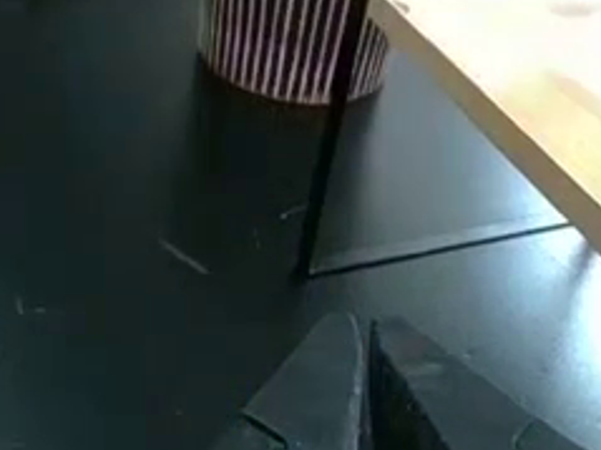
Could you check if the surface at x=562, y=250 is closer to the camera than 20 centimetres? (yes/no)
no
quick check: the surface at x=199, y=235 or the surface at x=207, y=345 closer to cam?
surface at x=207, y=345
how far apart the surface at x=562, y=250 and the surface at x=509, y=129
(in centimeters) Round it. Digits only.
22
the depth at the surface at x=599, y=33 in centimeters? Round it. Digits only.
30
Estimate how far from the lens the surface at x=509, y=129 is. (in centimeters) Round it. Digits only.
24
Is the surface at x=551, y=21 nearer to the point the photo was taken from than the surface at x=315, y=237? (yes/no)
yes
Calculate the distance from the surface at x=551, y=21 to the surface at x=599, y=33. (in centimeters) Round it. Digits only.
2
